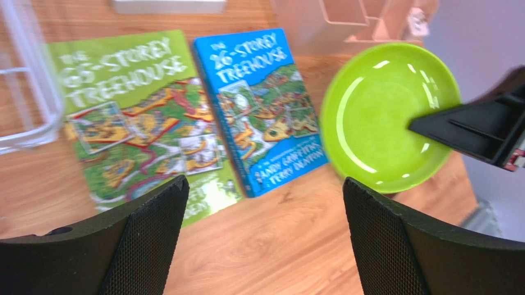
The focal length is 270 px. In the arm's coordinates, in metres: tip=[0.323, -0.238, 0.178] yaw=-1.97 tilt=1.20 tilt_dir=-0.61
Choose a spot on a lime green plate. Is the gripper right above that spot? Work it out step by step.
Lime green plate: at (389, 116)
Going straight down, the gripper lands at: (200, 201)
Error right in the image: about 0.172 m
Error up in the image: about 0.090 m
Image right, in the arm's axes = (cos(yaw), sin(yaw)) = (cos(-1.97), sin(-1.97)) = (-0.389, -0.921)
Image up, in the arm's axes = (-sin(yaw), cos(yaw)) = (0.921, -0.389)
Move = error right * image right + error up * image up = 0.172 * (-0.389, -0.921) + 0.090 * (0.921, -0.389) = (0.016, -0.193) m
Goal = tip + move = (0.323, -0.238) + (0.016, -0.193) = (0.339, -0.431) m
Distance to move = sqrt(0.016^2 + (-0.193)^2) = 0.194 m
Lined up (within 0.02 m)? 0.194 >= 0.02, so no
